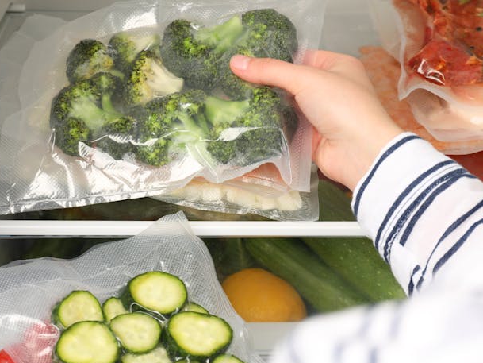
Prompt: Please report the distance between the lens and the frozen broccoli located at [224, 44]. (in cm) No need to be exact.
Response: 96 centimetres

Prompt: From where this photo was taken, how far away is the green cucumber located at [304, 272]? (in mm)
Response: 1046 millimetres

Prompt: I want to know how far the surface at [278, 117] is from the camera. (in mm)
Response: 931 millimetres

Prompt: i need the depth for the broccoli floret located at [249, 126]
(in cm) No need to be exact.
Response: 92 centimetres

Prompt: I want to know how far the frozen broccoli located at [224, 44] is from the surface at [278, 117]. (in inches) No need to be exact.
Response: 3 inches

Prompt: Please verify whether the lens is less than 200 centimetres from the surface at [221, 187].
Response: yep

